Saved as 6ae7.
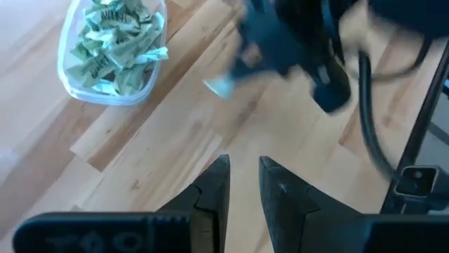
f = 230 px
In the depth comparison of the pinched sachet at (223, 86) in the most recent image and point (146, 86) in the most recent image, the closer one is point (146, 86) in the most recent image.
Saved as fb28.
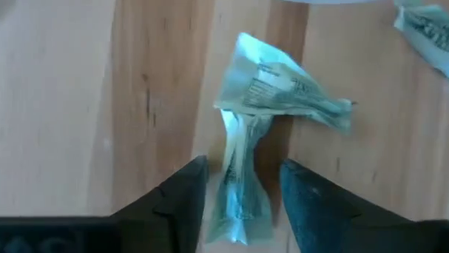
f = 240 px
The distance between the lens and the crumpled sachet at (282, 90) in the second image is 10.2 centimeters.
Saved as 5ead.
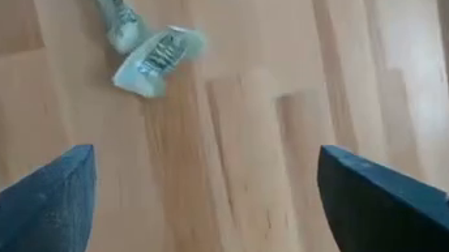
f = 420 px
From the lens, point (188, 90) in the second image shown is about 10.8 centimeters away.
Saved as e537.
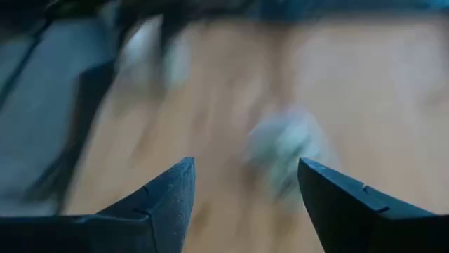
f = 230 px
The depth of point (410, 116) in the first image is 35.0 centimeters.
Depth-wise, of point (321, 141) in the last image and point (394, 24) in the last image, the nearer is point (321, 141) in the last image.
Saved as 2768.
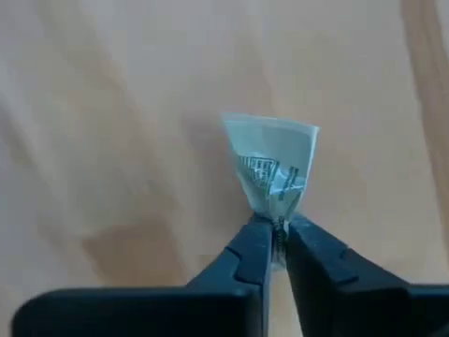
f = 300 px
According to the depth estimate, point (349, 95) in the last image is 9.7 centimeters from the camera.
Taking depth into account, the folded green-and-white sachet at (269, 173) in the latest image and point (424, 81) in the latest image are 5.8 centimeters apart.
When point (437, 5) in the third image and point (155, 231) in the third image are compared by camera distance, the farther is point (437, 5) in the third image.
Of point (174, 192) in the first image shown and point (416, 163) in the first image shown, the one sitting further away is point (416, 163) in the first image shown.
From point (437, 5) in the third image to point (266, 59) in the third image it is 16.1 centimeters.
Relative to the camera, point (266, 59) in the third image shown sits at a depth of 28.1 centimeters.
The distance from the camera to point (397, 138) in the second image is 11.2 centimeters.
